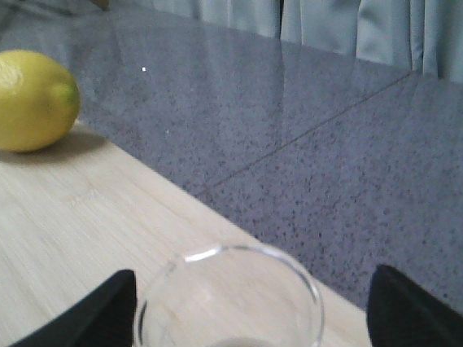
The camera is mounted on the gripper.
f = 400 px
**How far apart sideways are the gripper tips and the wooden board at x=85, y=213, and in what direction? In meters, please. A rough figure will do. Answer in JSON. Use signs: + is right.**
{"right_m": -0.10}

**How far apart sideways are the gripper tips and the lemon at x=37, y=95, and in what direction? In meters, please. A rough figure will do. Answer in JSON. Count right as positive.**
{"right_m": -0.14}

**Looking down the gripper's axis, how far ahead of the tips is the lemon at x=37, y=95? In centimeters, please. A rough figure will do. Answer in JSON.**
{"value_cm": 16}

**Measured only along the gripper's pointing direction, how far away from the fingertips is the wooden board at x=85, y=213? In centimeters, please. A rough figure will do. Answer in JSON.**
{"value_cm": 11}

